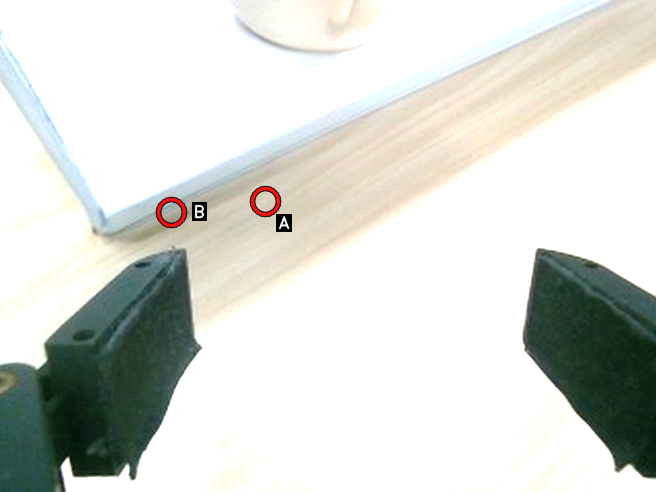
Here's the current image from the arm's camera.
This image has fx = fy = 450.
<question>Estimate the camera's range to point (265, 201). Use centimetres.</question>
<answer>The scene depth at point (265, 201) is 17.5 centimetres.</answer>
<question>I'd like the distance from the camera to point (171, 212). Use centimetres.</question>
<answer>From where the picture was taken, point (171, 212) is about 16.8 centimetres away.</answer>
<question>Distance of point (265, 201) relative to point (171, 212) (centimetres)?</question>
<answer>Point (171, 212) and point (265, 201) sit about 3.6 centimetres from each other.</answer>
